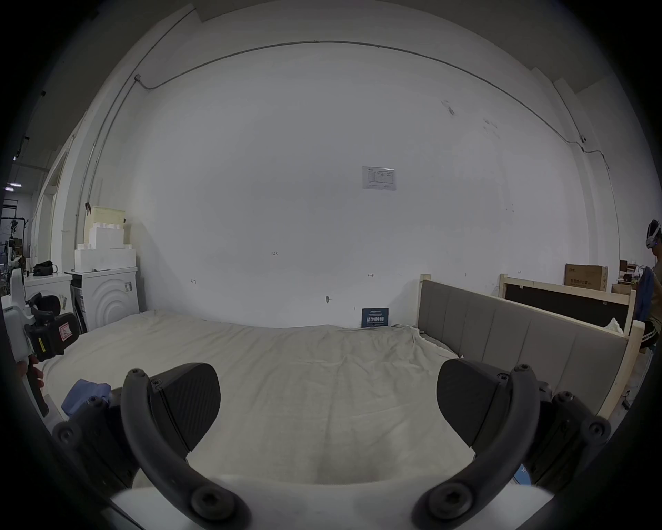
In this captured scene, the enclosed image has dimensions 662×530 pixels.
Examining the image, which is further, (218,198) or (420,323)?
(218,198)

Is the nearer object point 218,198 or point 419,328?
point 419,328

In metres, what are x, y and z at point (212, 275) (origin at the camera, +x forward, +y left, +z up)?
(1.194, 0.817, -0.065)

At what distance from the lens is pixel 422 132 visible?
116.3 cm

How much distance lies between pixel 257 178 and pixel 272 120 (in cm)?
49.1

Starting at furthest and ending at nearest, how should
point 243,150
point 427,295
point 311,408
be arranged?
point 243,150, point 427,295, point 311,408

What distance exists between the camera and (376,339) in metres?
0.97

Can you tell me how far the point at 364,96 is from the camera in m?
1.14

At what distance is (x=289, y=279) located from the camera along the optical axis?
1203mm

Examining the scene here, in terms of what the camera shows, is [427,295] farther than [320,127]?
No

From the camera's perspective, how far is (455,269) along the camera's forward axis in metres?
1.22

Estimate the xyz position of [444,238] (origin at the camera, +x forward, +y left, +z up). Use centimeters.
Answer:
(120.5, -78.1, 19.0)

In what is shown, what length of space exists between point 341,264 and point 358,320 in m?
0.37

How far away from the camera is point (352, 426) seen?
0.40 metres

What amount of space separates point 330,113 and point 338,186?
23.92 inches

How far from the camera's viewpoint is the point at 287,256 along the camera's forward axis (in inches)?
47.12

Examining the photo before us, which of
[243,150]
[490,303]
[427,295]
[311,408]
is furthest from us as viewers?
[243,150]

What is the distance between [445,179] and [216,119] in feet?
6.13

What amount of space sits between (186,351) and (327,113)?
1.70 m

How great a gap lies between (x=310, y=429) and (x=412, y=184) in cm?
139.6

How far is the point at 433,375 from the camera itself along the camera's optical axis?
578mm

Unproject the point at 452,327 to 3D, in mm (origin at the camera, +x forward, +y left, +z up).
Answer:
(734, -534, -274)

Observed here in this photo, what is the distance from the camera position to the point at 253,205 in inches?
46.38
